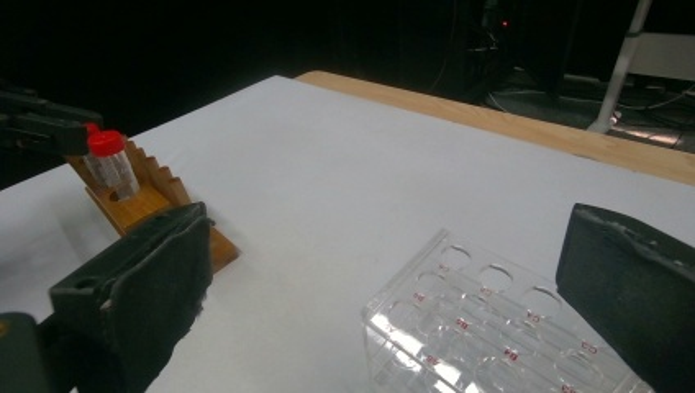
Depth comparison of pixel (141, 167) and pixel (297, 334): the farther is pixel (141, 167).
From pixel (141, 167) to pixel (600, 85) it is 2195 mm.
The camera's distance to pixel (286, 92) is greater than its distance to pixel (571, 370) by 477 mm.
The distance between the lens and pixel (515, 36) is 1918 mm.
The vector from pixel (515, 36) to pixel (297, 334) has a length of 2148 mm.
